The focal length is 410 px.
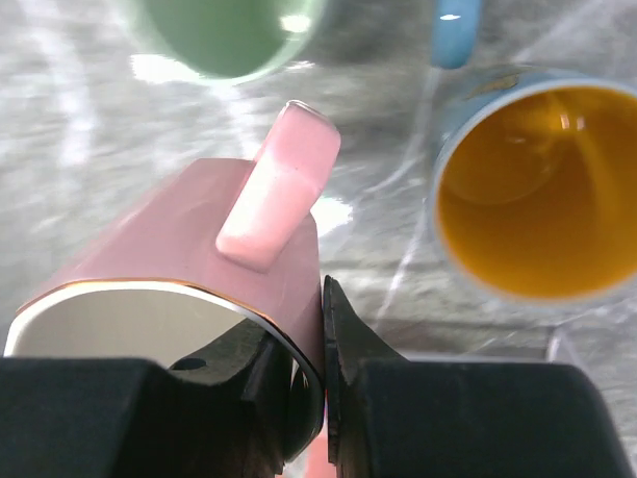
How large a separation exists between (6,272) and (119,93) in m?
0.216

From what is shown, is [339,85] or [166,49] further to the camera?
[339,85]

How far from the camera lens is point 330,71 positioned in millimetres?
242

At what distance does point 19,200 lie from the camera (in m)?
0.329

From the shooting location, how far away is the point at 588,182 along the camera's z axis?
0.188 m

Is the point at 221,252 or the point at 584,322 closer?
the point at 221,252

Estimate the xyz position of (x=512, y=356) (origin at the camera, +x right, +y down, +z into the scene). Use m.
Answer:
(0.145, 0.088, 0.302)

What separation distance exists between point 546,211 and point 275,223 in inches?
6.76

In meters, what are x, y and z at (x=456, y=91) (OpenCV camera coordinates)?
(0.079, -0.085, 0.233)

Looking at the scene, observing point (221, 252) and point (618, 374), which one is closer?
point (221, 252)

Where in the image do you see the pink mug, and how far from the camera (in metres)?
[190, 250], 0.100 metres

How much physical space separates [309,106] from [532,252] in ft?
0.498

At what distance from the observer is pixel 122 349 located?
0.446ft

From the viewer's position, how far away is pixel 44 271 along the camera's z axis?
14.06 inches

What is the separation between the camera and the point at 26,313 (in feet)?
0.317

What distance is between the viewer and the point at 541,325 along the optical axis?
0.286 metres

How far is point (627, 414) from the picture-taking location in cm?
30.4

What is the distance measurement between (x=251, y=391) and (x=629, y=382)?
337 millimetres
